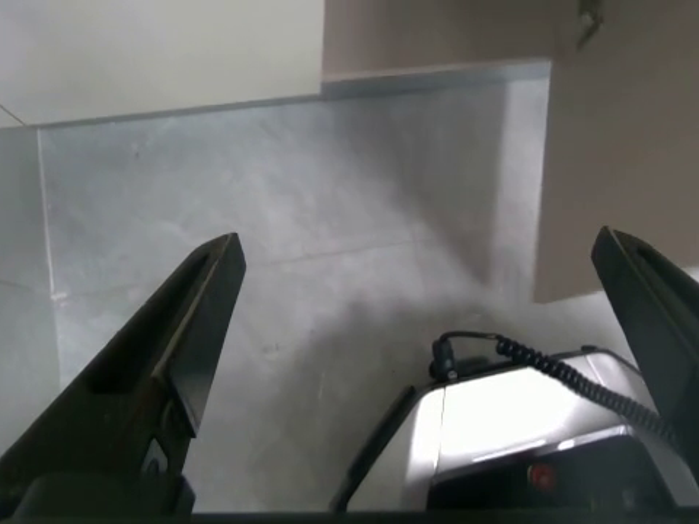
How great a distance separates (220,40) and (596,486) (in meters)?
0.595

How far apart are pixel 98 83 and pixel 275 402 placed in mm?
444

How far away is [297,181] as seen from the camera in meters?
0.708

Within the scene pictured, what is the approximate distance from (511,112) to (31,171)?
27.79 inches

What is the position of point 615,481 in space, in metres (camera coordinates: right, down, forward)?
(0.293, 0.242, 0.494)

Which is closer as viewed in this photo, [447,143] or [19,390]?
[19,390]

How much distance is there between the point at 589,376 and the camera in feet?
1.698

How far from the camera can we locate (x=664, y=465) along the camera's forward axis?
49.9 centimetres

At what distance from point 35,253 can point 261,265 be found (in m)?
0.286

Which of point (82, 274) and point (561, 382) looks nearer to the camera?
point (561, 382)

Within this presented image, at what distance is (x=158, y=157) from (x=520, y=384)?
22.33 inches

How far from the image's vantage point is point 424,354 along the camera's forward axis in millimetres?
707

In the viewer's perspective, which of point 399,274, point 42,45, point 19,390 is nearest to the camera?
point 42,45

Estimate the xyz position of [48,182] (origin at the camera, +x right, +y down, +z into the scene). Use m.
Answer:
(-0.402, -0.107, 0.668)

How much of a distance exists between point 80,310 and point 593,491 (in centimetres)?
67.5

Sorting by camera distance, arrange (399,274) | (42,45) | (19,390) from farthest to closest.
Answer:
1. (399,274)
2. (19,390)
3. (42,45)

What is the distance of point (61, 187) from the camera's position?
66.7 cm

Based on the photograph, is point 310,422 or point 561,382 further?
point 310,422

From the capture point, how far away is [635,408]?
51.0 cm

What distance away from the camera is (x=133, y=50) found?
0.443 m

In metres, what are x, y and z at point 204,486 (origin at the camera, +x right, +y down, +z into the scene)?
(-0.197, 0.310, 0.662)

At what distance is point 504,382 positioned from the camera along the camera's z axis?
501mm

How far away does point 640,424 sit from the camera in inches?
20.01
